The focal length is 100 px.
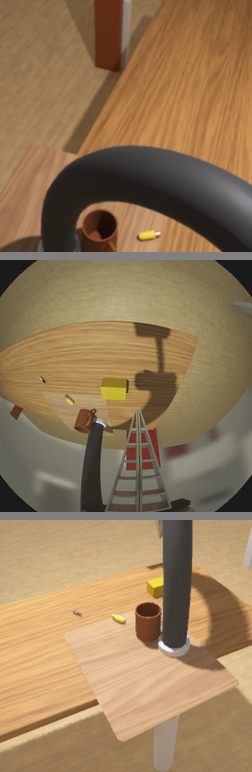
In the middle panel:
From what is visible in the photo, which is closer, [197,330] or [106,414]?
[106,414]

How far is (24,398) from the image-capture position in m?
0.379

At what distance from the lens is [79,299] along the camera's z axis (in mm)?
594

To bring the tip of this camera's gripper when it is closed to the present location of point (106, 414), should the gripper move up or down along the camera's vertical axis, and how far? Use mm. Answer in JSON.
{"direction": "down", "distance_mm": 98}

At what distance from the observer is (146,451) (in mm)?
1526

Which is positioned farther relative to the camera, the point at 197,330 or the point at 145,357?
the point at 197,330

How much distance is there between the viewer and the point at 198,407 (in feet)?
5.578

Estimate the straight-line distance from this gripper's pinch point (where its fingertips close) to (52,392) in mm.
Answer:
393

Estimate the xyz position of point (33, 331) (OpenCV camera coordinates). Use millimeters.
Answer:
(-1258, -744, 704)

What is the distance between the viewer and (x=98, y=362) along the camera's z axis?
0.249 meters

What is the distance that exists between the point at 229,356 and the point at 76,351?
202.4cm

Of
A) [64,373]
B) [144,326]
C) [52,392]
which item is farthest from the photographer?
[52,392]

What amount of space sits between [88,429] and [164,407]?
1.072 ft

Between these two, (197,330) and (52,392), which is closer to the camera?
(52,392)

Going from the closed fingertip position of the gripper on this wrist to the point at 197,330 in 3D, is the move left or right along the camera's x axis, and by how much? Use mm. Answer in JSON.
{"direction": "right", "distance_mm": 814}

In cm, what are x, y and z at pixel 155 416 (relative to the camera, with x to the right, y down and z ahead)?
(14.1, 14.3, 42.2)

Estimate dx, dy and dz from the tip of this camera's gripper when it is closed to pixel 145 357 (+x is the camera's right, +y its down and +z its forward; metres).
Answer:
(0.036, -0.107, 0.113)

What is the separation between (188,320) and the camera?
28.03 inches

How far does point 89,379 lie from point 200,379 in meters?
1.588

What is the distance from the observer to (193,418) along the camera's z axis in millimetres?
2027

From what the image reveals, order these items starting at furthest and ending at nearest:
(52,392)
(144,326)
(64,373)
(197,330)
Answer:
(197,330) → (52,392) → (64,373) → (144,326)

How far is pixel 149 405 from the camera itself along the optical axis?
1.210 feet

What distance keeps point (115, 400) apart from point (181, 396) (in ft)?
4.906

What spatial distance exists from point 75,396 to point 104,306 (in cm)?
87.0

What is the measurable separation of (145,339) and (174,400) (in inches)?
62.11

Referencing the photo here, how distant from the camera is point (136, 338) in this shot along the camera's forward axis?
207 mm

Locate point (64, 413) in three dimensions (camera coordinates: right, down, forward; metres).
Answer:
(-0.335, 0.147, 0.430)
